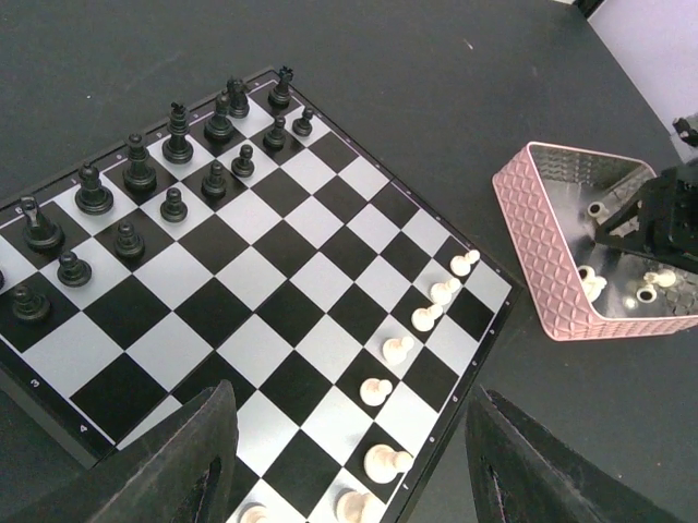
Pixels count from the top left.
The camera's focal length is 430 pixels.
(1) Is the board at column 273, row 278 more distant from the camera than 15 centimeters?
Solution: Yes.
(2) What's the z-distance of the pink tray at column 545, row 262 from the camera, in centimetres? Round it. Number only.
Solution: 35
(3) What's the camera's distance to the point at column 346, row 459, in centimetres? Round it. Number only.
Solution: 23
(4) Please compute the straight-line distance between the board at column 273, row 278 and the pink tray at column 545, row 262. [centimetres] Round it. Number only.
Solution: 22
